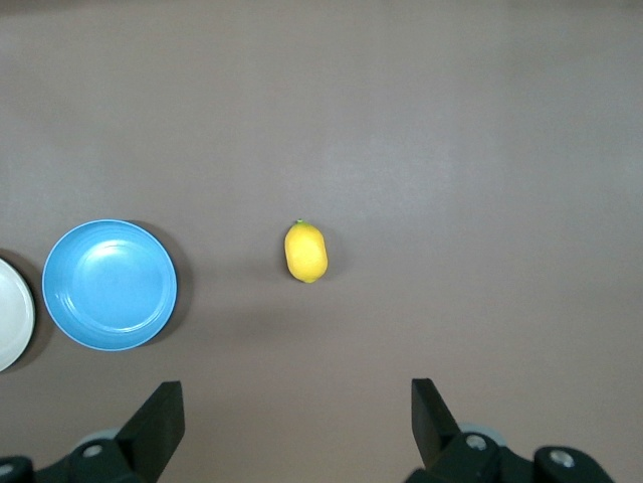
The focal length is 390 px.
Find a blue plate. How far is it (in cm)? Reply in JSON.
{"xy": [108, 276], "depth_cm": 58.9}
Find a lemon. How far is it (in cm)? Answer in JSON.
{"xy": [306, 257], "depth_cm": 53.9}
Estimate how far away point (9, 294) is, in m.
0.583
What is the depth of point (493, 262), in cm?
60.8
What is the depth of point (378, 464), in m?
0.623
